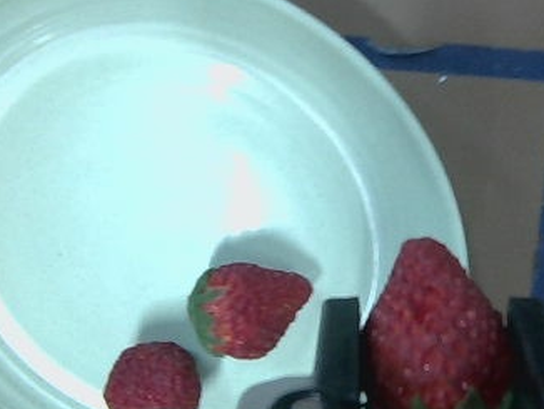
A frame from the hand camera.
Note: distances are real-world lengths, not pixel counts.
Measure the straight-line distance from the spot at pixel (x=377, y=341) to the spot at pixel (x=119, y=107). Approximately 13.9 centimetres.
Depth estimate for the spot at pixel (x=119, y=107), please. Depth: 25.1 centimetres.
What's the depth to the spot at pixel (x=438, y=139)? Approximately 24.2 centimetres.
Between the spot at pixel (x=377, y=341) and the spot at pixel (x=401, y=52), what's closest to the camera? The spot at pixel (x=377, y=341) is in front.
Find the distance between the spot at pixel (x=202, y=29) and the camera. Estimated at 23.0 centimetres.
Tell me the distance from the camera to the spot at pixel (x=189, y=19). I'd say 22.9 centimetres.
